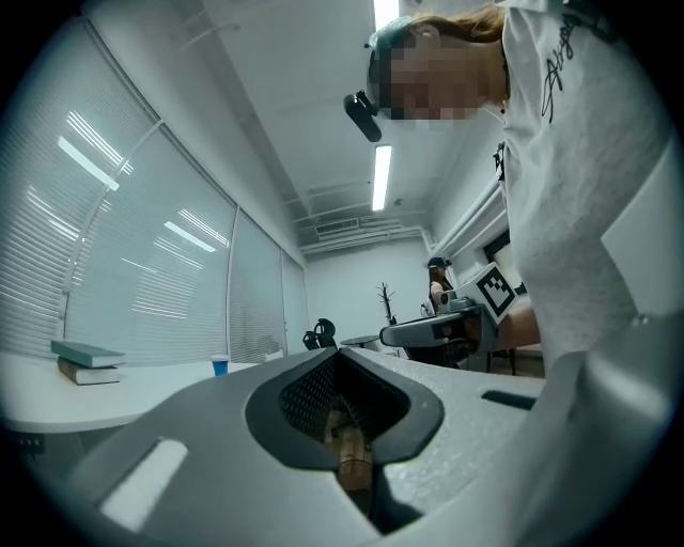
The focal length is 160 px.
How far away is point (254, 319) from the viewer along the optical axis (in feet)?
5.037

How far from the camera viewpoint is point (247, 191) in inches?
67.69

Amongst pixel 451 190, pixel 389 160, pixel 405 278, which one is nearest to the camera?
pixel 389 160

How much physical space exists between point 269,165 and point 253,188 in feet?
2.325

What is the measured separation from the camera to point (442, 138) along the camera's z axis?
1839mm

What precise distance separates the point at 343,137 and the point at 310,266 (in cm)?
274.5

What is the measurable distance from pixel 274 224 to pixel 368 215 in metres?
2.157

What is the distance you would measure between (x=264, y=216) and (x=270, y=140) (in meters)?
1.084

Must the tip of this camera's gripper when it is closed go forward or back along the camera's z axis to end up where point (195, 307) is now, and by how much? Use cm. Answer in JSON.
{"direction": "forward", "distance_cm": 76.2}

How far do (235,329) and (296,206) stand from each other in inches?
104.72

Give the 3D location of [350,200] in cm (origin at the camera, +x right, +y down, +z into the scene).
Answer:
(23.0, -144.4, 319.3)

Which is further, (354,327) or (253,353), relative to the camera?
(354,327)

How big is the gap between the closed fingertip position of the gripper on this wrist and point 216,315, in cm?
137.7

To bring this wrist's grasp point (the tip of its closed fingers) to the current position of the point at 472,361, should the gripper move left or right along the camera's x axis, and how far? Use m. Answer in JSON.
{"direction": "right", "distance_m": 0.161}

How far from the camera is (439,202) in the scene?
292.4 centimetres

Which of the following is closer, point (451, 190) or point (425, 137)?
point (425, 137)

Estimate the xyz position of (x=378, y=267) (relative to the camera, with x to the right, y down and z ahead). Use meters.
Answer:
(0.919, -0.041, 3.634)

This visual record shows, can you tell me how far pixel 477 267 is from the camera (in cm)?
236.5

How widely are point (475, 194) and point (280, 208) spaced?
3286 millimetres

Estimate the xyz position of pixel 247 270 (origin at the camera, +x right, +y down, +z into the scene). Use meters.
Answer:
(-0.977, 0.016, 1.585)

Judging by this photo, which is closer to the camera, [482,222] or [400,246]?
[482,222]

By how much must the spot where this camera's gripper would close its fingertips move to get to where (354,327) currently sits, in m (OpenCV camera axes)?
(0.311, 1.158, 3.112)

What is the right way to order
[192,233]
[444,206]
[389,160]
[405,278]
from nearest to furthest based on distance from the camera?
1. [192,233]
2. [389,160]
3. [444,206]
4. [405,278]

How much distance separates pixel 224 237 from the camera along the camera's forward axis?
1297 mm

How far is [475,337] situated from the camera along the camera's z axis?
6.21 inches

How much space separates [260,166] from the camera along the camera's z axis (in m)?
2.086

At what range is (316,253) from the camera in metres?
3.952
